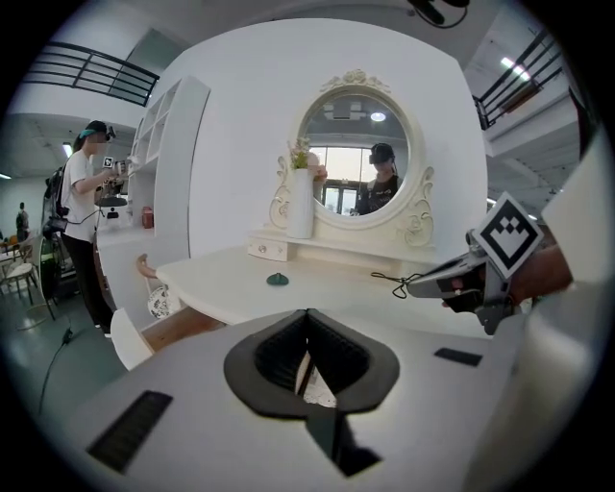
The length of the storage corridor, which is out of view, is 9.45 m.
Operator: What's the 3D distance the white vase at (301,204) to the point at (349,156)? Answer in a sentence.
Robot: The white vase at (301,204) and the point at (349,156) are 11.7 inches apart.
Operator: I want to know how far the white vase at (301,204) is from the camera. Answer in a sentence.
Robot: The estimated depth of the white vase at (301,204) from the camera is 18.9 inches.
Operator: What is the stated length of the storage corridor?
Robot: 9.45 m
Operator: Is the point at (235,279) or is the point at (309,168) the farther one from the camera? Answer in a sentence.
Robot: Of the point at (235,279) and the point at (309,168), the one farther from the camera is the point at (309,168).
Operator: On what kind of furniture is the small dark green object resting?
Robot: A white vanity table.
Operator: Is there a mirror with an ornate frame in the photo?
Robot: Yes, there is a mirror with an ornate frame.
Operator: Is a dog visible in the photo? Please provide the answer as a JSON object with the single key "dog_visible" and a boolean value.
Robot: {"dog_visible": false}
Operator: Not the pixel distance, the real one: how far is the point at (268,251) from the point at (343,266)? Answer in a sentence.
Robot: From the point at (268,251) to the point at (343,266) it is 11.1 inches.
